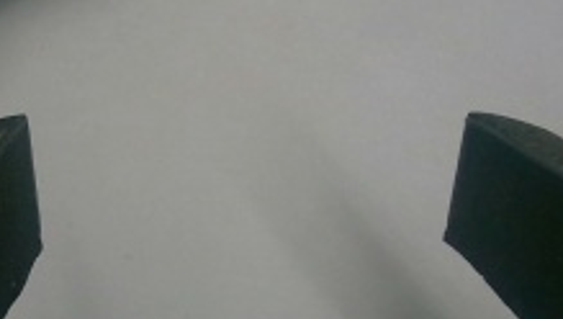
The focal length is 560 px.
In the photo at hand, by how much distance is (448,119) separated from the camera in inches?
6.60

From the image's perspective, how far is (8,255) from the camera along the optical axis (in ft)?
0.28

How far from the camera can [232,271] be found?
0.16 meters

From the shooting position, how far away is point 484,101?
6.60 inches

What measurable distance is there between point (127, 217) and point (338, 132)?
7.2 cm

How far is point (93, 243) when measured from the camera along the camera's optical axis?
174 mm

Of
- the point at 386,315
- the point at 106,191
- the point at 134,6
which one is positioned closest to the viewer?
the point at 386,315

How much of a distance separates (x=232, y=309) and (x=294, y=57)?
8.7 cm

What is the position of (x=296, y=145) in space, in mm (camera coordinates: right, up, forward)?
(4, 4, 175)

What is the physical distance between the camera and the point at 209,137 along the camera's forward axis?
0.18 metres

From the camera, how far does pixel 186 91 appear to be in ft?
0.65

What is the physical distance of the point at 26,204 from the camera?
0.305 feet

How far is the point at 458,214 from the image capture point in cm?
10.9

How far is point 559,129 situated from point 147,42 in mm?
142

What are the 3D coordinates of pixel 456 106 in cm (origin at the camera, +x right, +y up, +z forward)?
(4.9, 1.5, 16.9)

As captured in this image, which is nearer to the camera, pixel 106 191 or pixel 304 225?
pixel 304 225

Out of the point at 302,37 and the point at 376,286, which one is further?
the point at 302,37

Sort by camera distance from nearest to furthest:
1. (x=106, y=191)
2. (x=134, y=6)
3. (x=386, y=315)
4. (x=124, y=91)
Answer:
(x=386, y=315) → (x=106, y=191) → (x=124, y=91) → (x=134, y=6)

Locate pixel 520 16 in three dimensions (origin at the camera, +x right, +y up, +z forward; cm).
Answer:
(7.1, 4.3, 17.9)

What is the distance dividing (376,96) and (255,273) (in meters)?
0.07

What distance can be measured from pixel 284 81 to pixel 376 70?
0.098ft

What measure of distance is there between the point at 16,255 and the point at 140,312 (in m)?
0.08

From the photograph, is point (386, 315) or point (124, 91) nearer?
point (386, 315)
